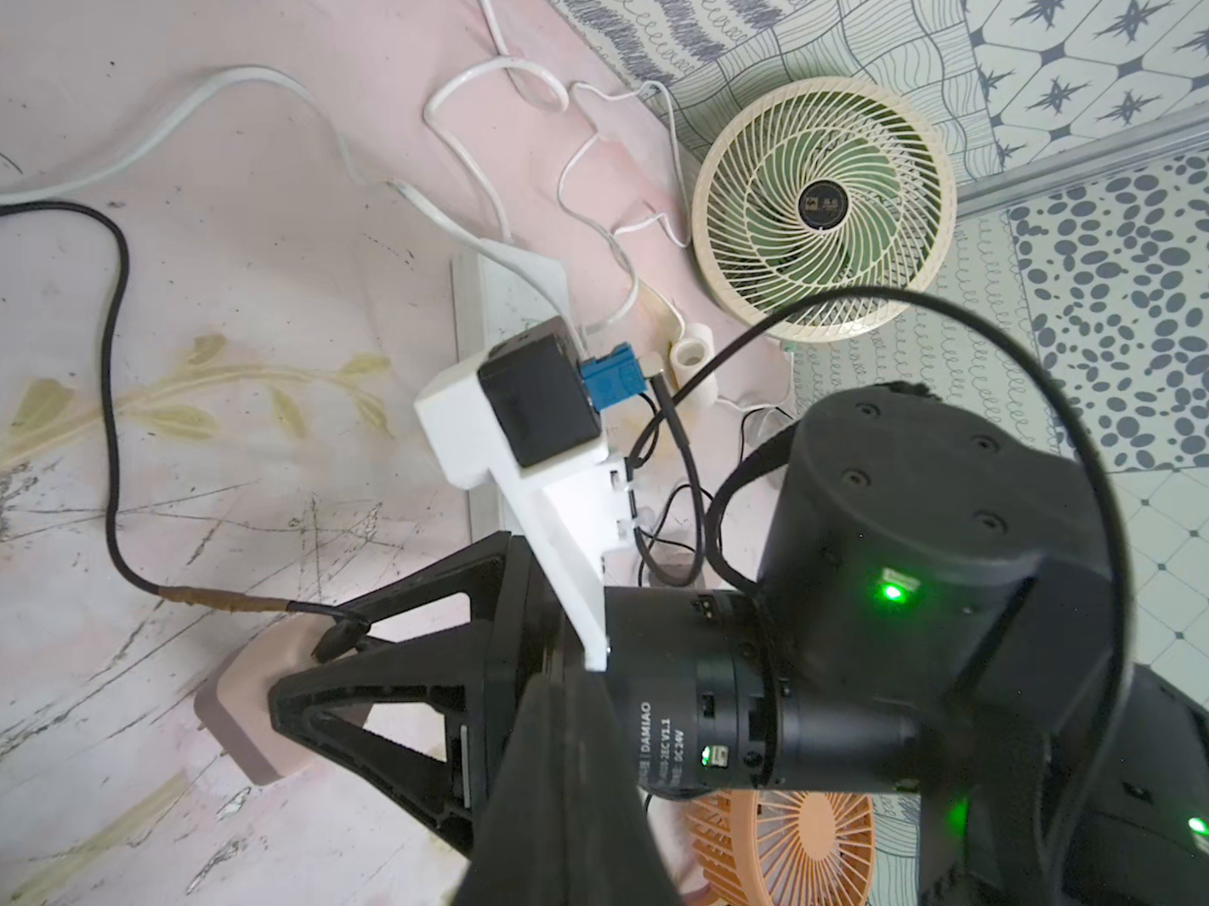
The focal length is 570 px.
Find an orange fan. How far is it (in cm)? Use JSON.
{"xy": [780, 847], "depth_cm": 38.4}
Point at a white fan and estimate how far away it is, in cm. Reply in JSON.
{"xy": [825, 178], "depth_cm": 54.8}
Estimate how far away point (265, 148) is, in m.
0.284
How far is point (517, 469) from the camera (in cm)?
13.5
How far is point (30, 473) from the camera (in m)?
0.202
